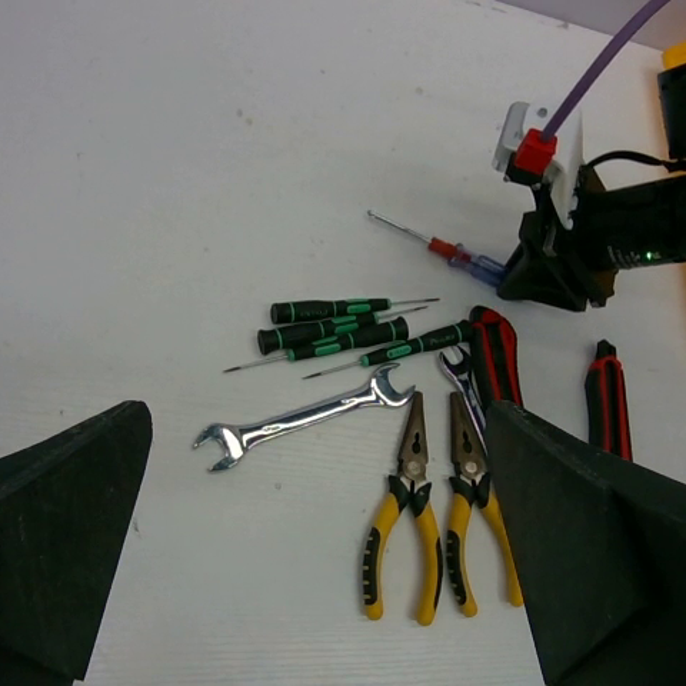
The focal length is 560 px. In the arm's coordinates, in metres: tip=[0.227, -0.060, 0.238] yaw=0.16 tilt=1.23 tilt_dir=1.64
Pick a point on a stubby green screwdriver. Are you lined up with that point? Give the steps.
Stubby green screwdriver: pixel (453, 335)
Spot straight below the gripper: (239, 494)
Gap right in the image ≈ 0.163 m
Gap up in the image ≈ 0.127 m
Image right, in the arm's axes = (cos(yaw), sin(yaw)) = (cos(0.16), sin(0.16)) = (0.987, 0.159)
Image up, in the arm's axes = (-sin(yaw), cos(yaw)) = (-0.159, 0.987)
Move = gap right × image right + gap up × image up = 0.163 × (0.987, 0.159) + 0.127 × (-0.159, 0.987) = (0.141, 0.151) m
Goal = tip + move = (0.227, -0.060) + (0.141, 0.151) = (0.368, 0.091) m
Length of the move = √(0.141² + 0.151²) = 0.207 m
Lined up (within 0.02 m)? 0.207 ≥ 0.02, so no
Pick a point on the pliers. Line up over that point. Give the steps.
Pliers: pixel (409, 486)
Spot straight below the gripper: (239, 494)
Gap right in the image ≈ 0.121 m
Gap up in the image ≈ 0.007 m
Image right, in the arm's axes = (cos(yaw), sin(yaw)) = (cos(0.16), sin(0.16)) = (0.987, 0.159)
Image up, in the arm's axes = (-sin(yaw), cos(yaw)) = (-0.159, 0.987)
Move = gap right × image right + gap up × image up = 0.121 × (0.987, 0.159) + 0.007 × (-0.159, 0.987) = (0.118, 0.026) m
Goal = tip + move = (0.227, -0.060) + (0.118, 0.026) = (0.345, -0.034) m
Length of the move = √(0.118² + 0.026²) = 0.121 m
Lined up already (within 0.02 m)? 0.121 ≥ 0.02, so no
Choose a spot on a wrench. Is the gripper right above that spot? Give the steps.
Wrench: pixel (378, 393)
Spot straight below the gripper: (239, 494)
Gap right in the image ≈ 0.101 m
Gap up in the image ≈ 0.077 m
Image right, in the arm's axes = (cos(yaw), sin(yaw)) = (cos(0.16), sin(0.16)) = (0.987, 0.159)
Image up, in the arm's axes = (-sin(yaw), cos(yaw)) = (-0.159, 0.987)
Move = gap right × image right + gap up × image up = 0.101 × (0.987, 0.159) + 0.077 × (-0.159, 0.987) = (0.087, 0.092) m
Goal = tip + move = (0.227, -0.060) + (0.087, 0.092) = (0.314, 0.032) m
Length of the move = √(0.087² + 0.092²) = 0.127 m
Lined up (within 0.02 m)? 0.127 ≥ 0.02, so no
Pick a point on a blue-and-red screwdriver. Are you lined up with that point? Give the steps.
Blue-and-red screwdriver: pixel (482, 267)
Spot straight below the gripper: (239, 494)
Gap right in the image ≈ 0.201 m
Gap up in the image ≈ 0.196 m
Image right, in the arm's axes = (cos(yaw), sin(yaw)) = (cos(0.16), sin(0.16)) = (0.987, 0.159)
Image up, in the arm's axes = (-sin(yaw), cos(yaw)) = (-0.159, 0.987)
Move = gap right × image right + gap up × image up = 0.201 × (0.987, 0.159) + 0.196 × (-0.159, 0.987) = (0.167, 0.225) m
Goal = tip + move = (0.227, -0.060) + (0.167, 0.225) = (0.394, 0.165) m
Length of the move = √(0.167² + 0.225²) = 0.280 m
Lined up (within 0.02 m)? 0.280 ≥ 0.02, so no
